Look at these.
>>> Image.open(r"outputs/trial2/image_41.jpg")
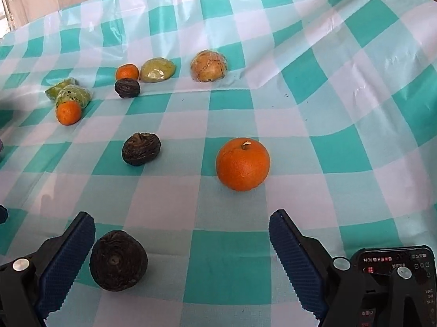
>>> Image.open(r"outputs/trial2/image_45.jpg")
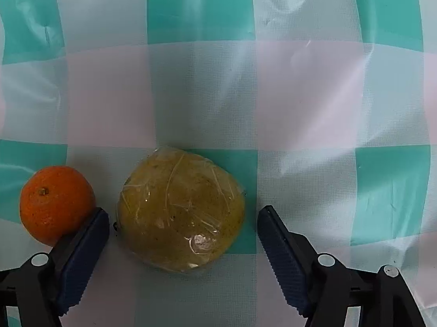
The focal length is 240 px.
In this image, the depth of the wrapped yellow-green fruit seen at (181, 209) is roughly 9.7 cm.
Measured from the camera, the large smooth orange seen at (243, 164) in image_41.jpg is 17.8 cm away.
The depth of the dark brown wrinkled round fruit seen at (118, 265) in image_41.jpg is 13.7 cm.
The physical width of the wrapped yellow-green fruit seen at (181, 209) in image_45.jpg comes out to 5.6 cm.
